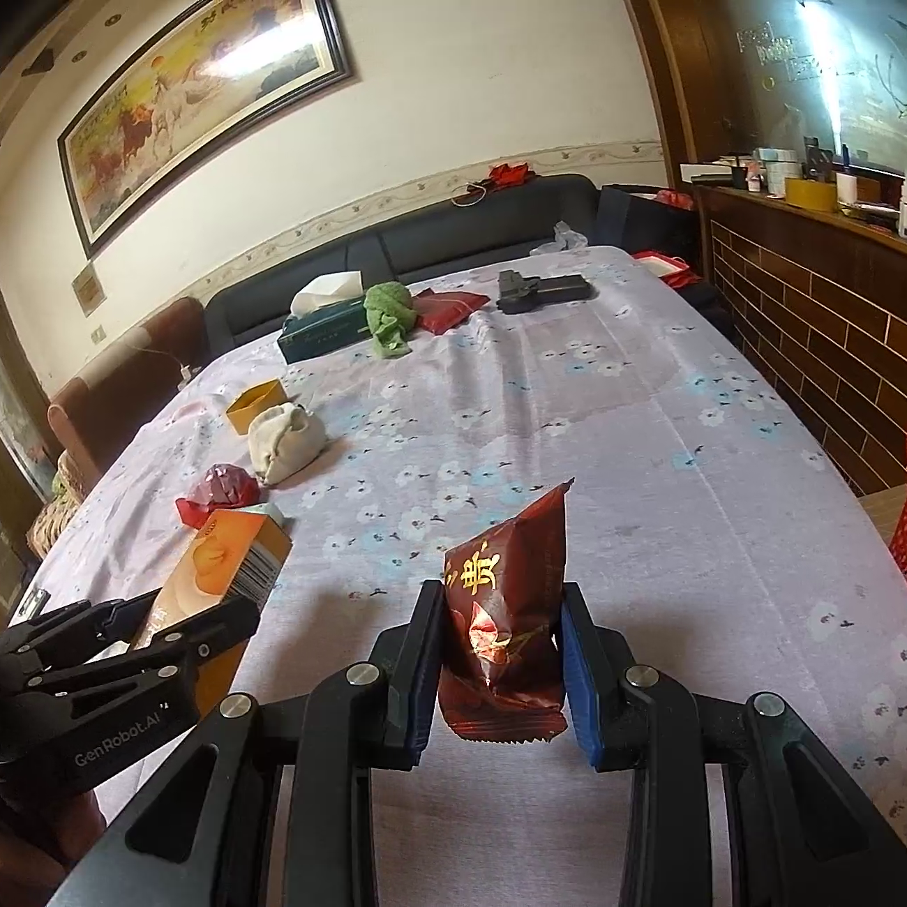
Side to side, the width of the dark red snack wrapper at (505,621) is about 2.9 cm.
